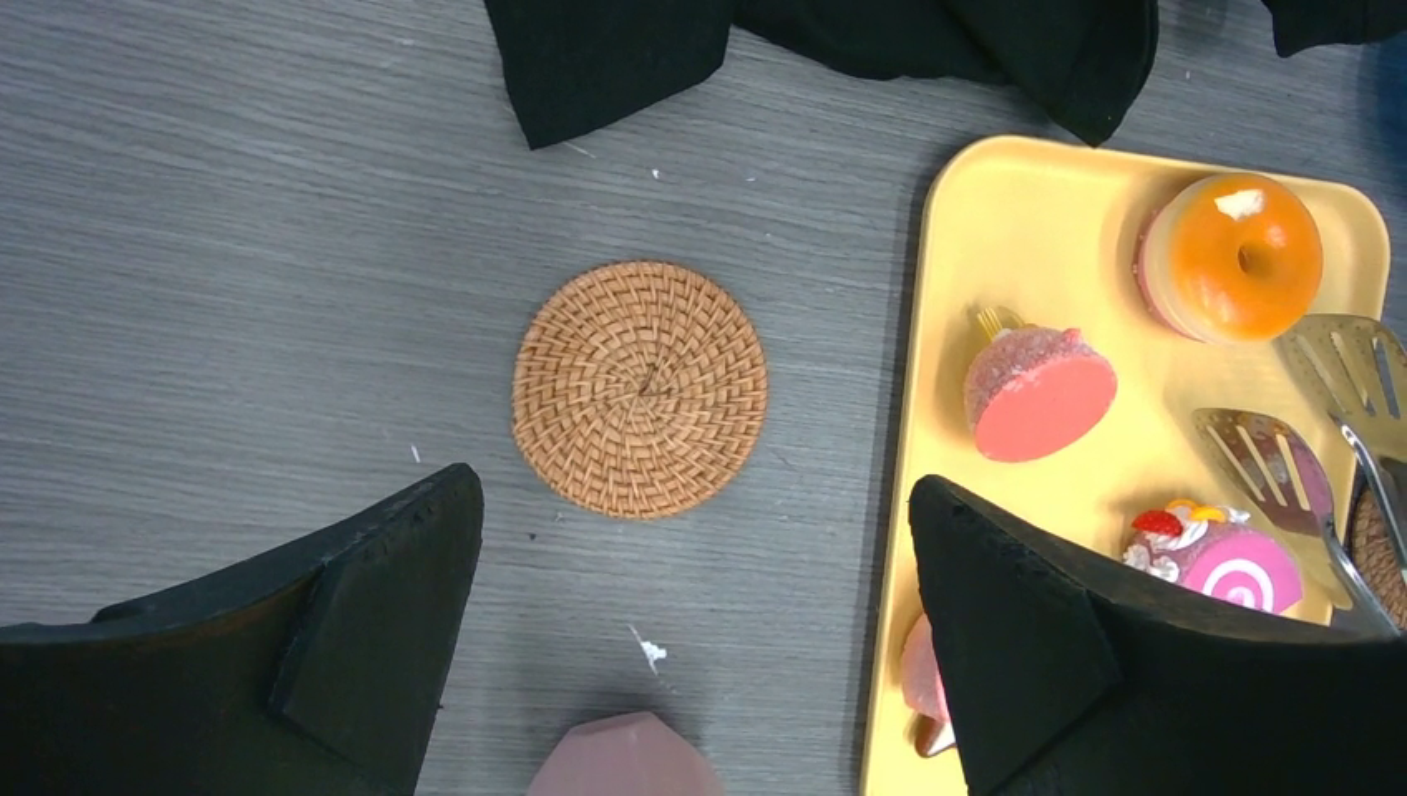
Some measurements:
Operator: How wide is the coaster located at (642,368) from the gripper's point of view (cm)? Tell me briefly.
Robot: Best guess: 9.6 centimeters.
